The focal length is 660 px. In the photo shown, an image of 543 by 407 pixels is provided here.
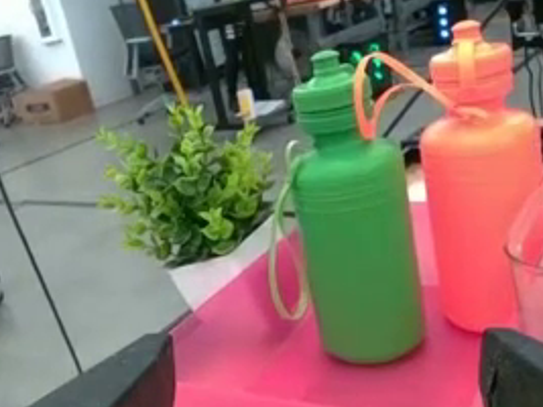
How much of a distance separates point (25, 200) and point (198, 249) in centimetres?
411.2

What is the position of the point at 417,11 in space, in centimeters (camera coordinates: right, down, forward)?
(115.0, -150.8, 526.9)

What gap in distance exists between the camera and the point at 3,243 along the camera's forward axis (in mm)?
3656

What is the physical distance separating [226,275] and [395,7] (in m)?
4.916

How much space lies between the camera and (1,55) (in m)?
5.933

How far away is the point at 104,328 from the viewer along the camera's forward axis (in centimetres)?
244.5

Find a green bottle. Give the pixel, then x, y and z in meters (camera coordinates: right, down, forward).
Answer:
(358, 214), at (0.051, 0.007, 0.389)

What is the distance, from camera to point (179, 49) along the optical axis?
195.06 inches

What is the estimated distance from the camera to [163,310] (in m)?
2.478

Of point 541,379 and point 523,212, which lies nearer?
point 541,379

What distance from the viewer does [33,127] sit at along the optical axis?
6.022m

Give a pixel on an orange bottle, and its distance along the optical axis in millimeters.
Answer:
(485, 186), 393 millimeters

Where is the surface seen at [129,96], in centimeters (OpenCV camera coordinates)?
(-136.8, -101.9, 635.9)

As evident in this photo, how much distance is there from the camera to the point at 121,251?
316.4 cm

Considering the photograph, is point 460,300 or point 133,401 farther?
point 460,300

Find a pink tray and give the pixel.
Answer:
(308, 403)

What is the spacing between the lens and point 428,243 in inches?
18.84

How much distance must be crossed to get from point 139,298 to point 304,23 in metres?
2.786

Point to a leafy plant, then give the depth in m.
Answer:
(188,188), 0.447 m

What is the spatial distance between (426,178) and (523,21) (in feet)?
2.926
